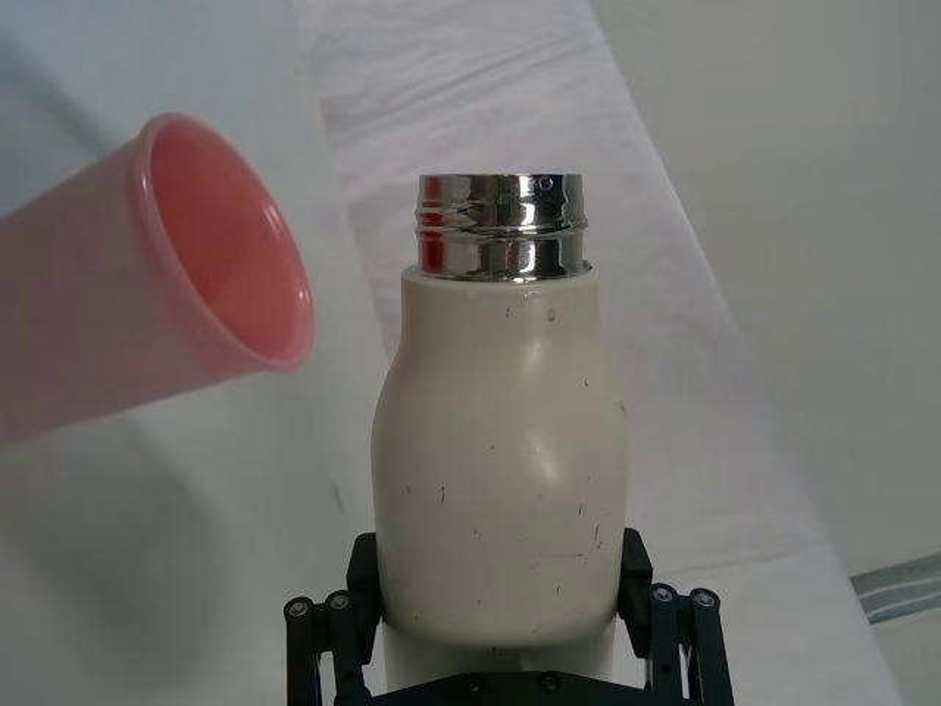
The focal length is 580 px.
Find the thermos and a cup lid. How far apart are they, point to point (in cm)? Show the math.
Thermos: pixel (503, 464), depth: about 12.7 cm
Cup lid: pixel (155, 271), depth: about 11.7 cm
Offset in the image plane: about 8.2 cm
Depth offset = 12.7 - 11.7 = 1.0 cm
Total distance = sqrt(offset in the image plane^2 + depth offset^2) = sqrt(8.2^2 + 1.0^2) = 8.3 cm
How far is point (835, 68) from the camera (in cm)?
77.4
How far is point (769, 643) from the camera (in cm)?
46.1
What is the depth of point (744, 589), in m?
0.473
